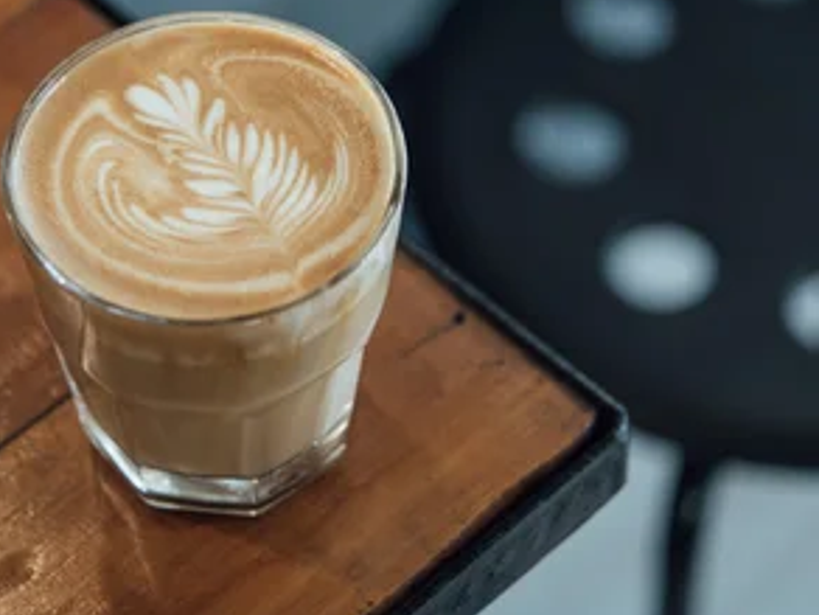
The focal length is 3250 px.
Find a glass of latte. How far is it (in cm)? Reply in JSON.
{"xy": [211, 248], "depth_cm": 67.8}
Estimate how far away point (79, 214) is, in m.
0.686
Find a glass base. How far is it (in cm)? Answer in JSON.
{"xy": [220, 484], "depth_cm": 71.1}
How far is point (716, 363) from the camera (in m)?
0.926
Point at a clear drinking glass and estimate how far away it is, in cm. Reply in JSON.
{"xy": [214, 366], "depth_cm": 67.4}
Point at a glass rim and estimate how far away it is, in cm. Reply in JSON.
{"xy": [197, 318], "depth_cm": 66.5}
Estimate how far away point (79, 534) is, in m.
0.707
